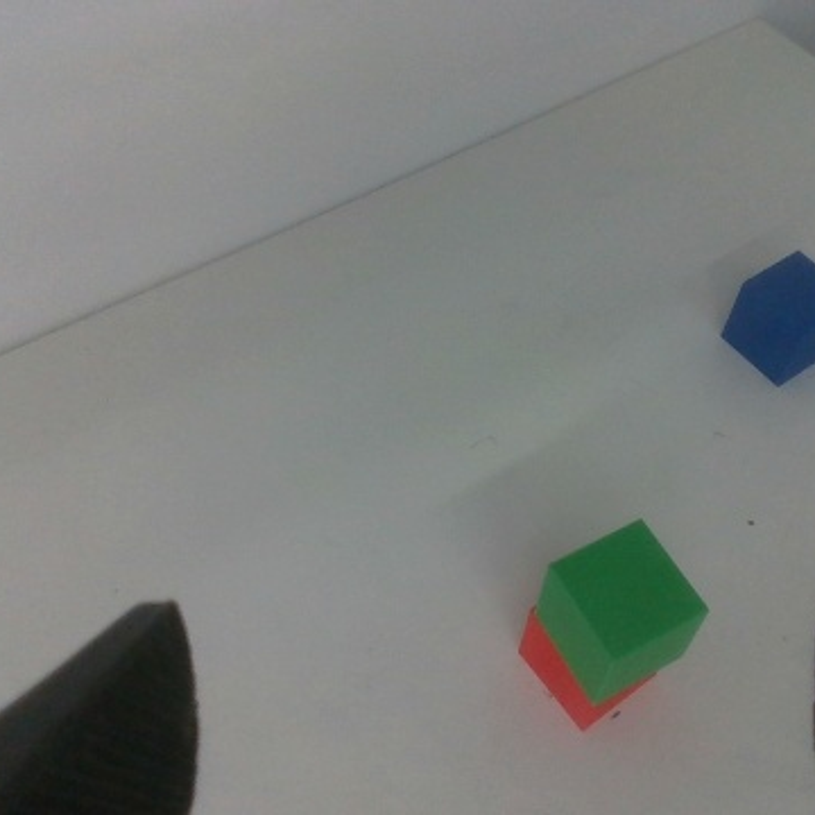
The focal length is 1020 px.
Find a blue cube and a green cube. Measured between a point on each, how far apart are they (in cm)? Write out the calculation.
Blue cube: pixel (791, 313), depth: about 60.8 cm
Green cube: pixel (621, 607), depth: about 42.4 cm
Gap across the image: about 18.7 cm
Depth gap = 60.8 - 42.4 = 18.4 cm
Straight-line distance = sqrt(gap across the image^2 + depth gap^2) = sqrt(18.7^2 + 18.4^2) = 26.2 cm
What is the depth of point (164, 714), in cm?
10.8
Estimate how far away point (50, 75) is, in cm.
50.3
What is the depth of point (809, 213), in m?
0.745
